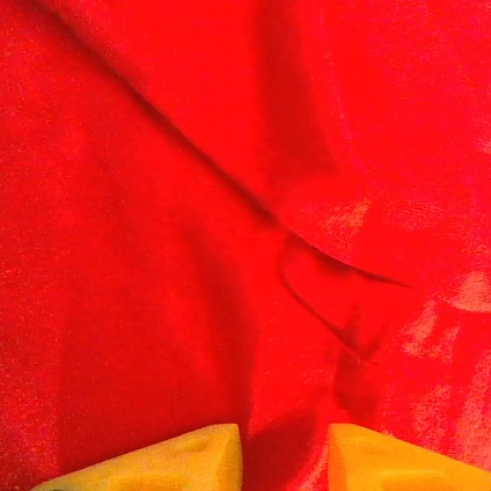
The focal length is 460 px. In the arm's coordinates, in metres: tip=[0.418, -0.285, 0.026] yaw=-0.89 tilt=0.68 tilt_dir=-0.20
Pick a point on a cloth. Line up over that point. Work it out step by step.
Cloth: at (284, 219)
Going straight down, the gripper lands at: (281, 449)
Error right in the picture ≈ 0.001 m
Error up in the picture ≈ 0.047 m
Picture right, in the arm's axes = (cos(yaw), sin(yaw)) = (cos(-0.89), sin(-0.89)) = (0.629, -0.777)
Picture up, in the arm's axes = (-sin(yaw), cos(yaw)) = (0.777, 0.629)
Move = error right · picture right + error up · picture up = 0.001 · (0.629, -0.777) + 0.047 · (0.777, 0.629) = (0.037, 0.029) m
New position = tip + move = (0.418, -0.285) + (0.037, 0.029) = (0.455, -0.256) m
Length of the move = √(0.037² + 0.029²) = 0.047 m
Lined up to begin with (within 0.02 m)? 0.047 ≥ 0.02, so no
